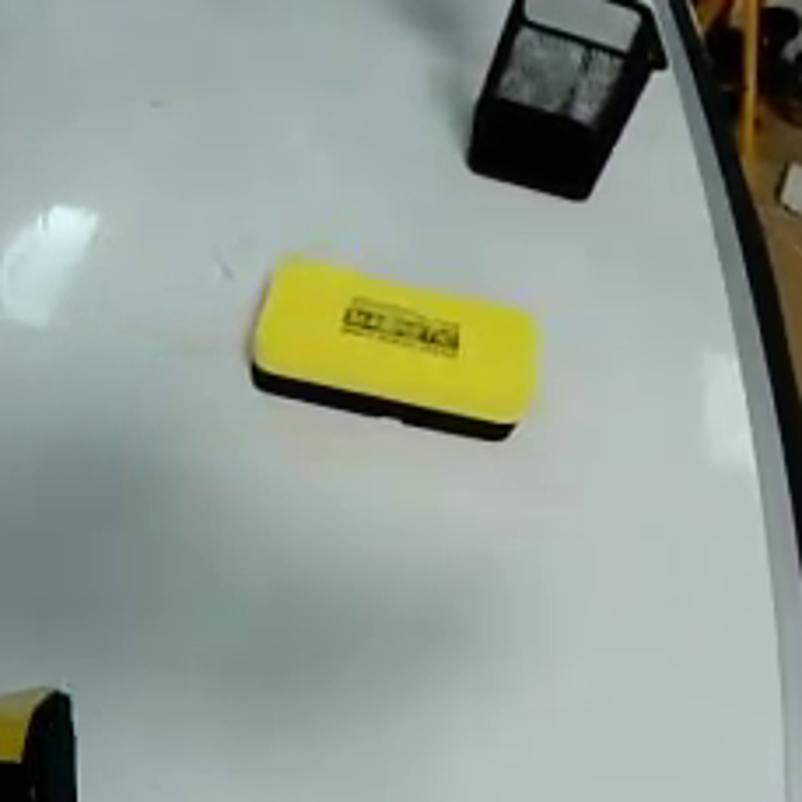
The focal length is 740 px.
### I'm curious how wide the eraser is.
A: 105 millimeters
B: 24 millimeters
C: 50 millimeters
C

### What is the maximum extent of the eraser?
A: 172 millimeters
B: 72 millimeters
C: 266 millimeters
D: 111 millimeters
D

